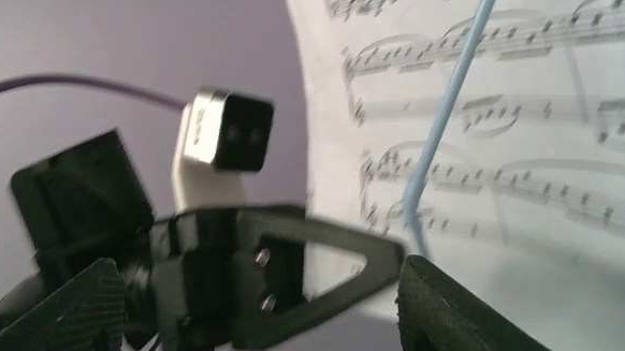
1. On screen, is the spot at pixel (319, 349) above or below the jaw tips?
below
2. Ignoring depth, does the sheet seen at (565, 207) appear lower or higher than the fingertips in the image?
higher
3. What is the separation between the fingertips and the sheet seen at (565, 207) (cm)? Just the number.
9
